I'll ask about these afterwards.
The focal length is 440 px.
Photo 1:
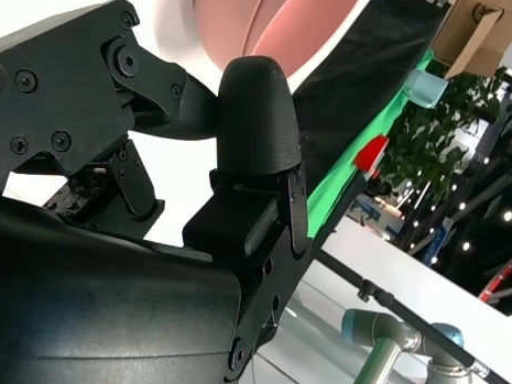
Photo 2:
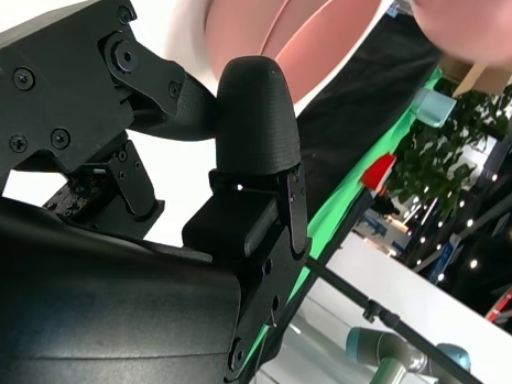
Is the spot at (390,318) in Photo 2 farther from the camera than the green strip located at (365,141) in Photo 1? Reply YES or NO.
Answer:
NO
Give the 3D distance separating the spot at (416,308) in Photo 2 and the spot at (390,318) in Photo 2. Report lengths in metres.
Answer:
1.05 m
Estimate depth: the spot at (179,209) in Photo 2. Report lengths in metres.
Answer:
0.43 m
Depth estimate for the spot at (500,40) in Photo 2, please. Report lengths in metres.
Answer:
0.29 m
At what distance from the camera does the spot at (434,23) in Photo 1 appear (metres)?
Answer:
1.02 m
